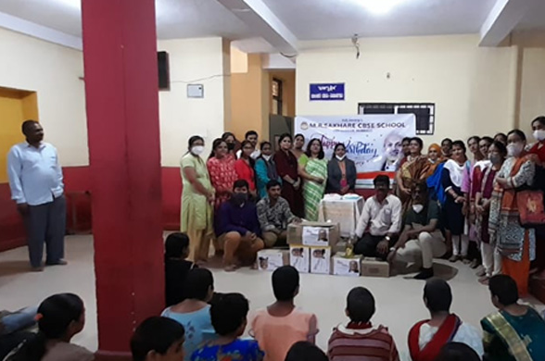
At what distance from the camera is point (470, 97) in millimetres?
6785

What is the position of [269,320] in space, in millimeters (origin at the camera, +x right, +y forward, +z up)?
(-15, 2032, -625)

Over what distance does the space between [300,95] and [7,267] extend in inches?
187

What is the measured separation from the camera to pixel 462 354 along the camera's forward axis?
1.47 meters

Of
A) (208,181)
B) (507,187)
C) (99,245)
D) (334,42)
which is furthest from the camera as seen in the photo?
(334,42)

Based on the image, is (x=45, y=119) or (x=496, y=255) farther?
(x=45, y=119)

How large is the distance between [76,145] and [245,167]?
3070 millimetres

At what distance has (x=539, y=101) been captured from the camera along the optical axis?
21.4 ft

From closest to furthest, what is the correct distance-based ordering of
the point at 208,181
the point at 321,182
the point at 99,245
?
the point at 99,245 → the point at 208,181 → the point at 321,182

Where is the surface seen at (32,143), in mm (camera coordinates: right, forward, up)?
(-2406, 4494, 368)

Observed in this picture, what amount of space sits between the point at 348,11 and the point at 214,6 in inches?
63.7

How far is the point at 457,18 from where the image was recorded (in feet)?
19.6

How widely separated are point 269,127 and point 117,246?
22.4ft

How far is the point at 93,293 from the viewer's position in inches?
153

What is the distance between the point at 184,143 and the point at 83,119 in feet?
5.46

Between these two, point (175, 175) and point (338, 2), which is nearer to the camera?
point (338, 2)

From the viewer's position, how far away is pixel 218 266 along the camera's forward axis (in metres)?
4.86

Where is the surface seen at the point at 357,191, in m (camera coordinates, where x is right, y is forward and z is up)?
(1.21, 6.65, -0.15)

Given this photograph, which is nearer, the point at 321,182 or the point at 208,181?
the point at 208,181

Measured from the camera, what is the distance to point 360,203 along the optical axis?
18.9ft

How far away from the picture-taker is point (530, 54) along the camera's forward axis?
6.54m

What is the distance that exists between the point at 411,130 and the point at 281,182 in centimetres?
215

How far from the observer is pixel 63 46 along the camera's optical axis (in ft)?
21.4
